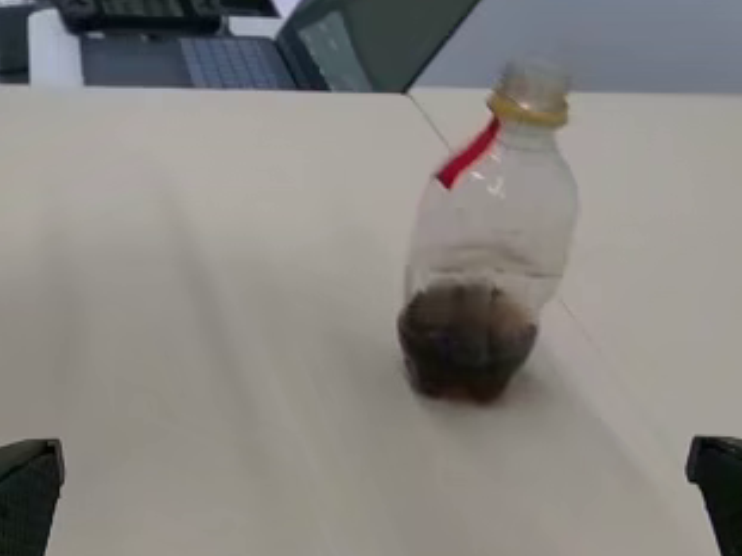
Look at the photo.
In this image, would the laptop be right or left of the bottle?
left
Is the bottle wider than a width of 5 inches? Reply YES or NO.
NO
Which is it for the laptop to reach the bottle: farther from the camera, or closer to it?
closer
Does the bottle need to move down or up in the image so that it reaches the laptop?
up
